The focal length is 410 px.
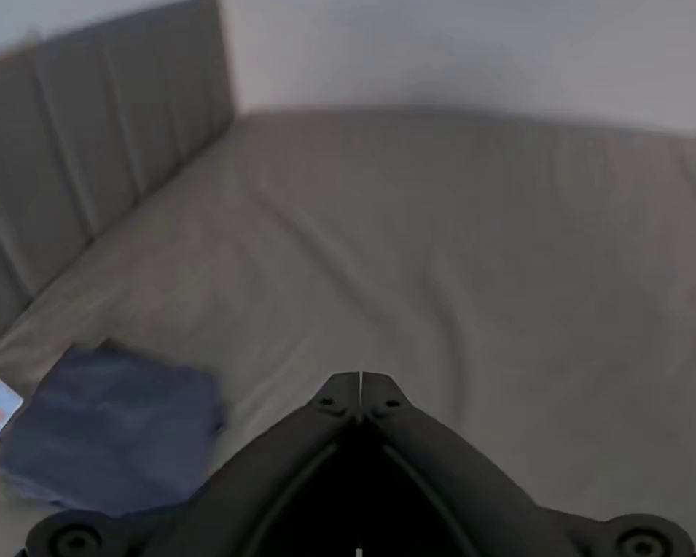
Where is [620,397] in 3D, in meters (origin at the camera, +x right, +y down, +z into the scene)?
(0.286, 0.141, 0.375)

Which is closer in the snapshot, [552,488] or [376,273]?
[552,488]

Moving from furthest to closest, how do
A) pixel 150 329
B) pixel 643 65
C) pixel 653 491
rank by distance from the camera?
pixel 643 65, pixel 150 329, pixel 653 491

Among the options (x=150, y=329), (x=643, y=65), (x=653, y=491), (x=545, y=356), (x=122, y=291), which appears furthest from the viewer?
(x=643, y=65)

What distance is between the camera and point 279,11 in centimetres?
92.2

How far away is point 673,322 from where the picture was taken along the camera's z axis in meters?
0.43

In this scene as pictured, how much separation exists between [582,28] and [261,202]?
0.88 metres

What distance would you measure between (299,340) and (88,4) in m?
1.31

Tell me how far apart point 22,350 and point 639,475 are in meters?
0.75

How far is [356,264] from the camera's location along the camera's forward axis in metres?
0.58

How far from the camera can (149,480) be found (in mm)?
351

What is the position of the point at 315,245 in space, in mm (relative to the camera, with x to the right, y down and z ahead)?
(-48, -49, 618)

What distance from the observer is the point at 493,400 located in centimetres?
40.2

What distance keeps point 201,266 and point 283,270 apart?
0.427ft

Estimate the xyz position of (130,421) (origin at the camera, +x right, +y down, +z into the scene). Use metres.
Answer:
(-0.231, 0.162, 0.398)

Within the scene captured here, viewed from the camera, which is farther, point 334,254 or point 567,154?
point 567,154

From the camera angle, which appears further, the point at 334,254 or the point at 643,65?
the point at 643,65

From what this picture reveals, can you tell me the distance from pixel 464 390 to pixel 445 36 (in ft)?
2.83

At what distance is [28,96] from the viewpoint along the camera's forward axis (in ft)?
1.49

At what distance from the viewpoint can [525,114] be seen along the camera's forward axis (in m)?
0.97

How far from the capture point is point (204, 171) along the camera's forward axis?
846 mm

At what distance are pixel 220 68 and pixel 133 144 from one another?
1.284ft

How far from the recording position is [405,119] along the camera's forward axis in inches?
39.14
